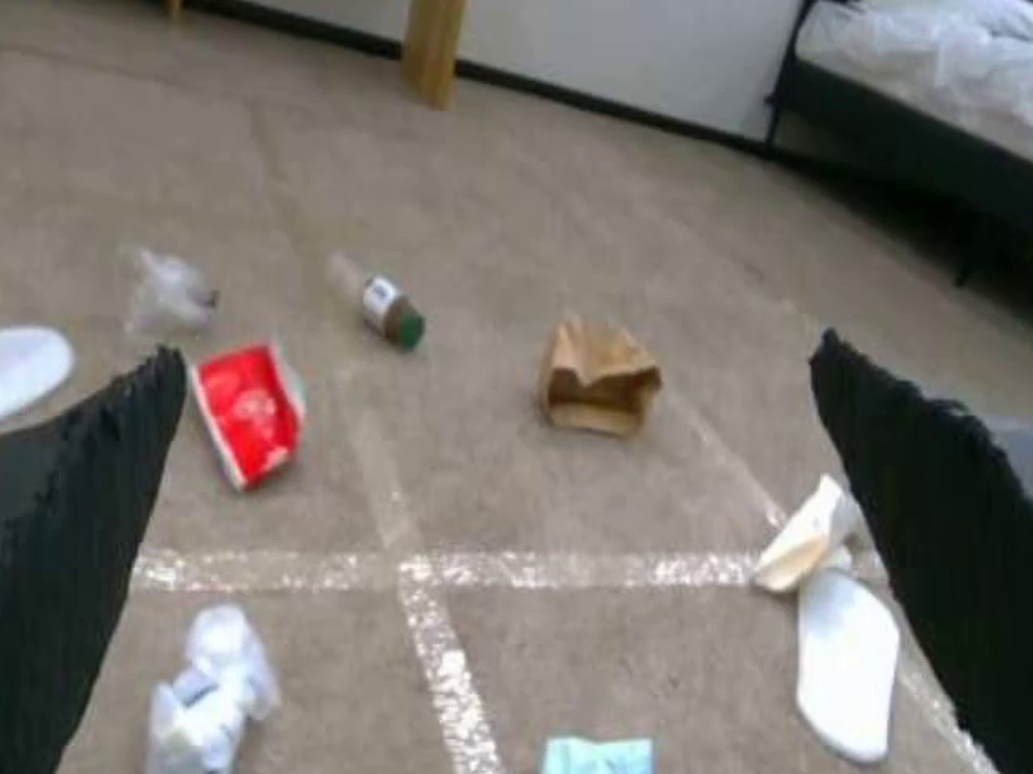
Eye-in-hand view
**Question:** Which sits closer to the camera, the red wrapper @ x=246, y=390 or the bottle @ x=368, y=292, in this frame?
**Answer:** The red wrapper sits closer.

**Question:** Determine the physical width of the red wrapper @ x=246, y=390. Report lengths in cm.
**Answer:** Close to 10.0 cm.

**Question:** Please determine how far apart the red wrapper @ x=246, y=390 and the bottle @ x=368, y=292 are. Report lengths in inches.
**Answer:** Somewhere around 11.7 in.

